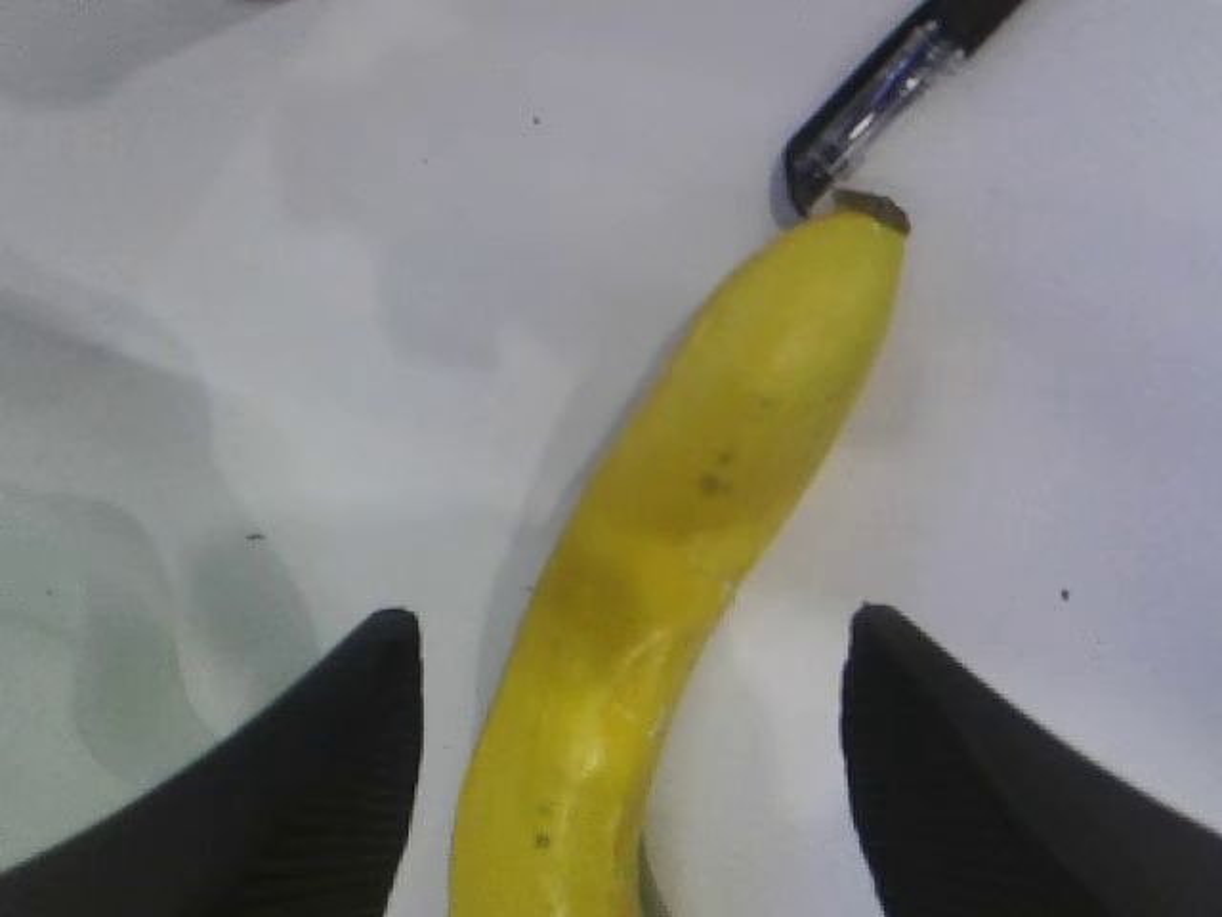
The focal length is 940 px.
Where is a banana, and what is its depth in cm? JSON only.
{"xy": [688, 554], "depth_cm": 15.5}
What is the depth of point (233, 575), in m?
0.228
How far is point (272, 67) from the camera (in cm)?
21.7
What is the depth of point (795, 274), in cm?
15.5
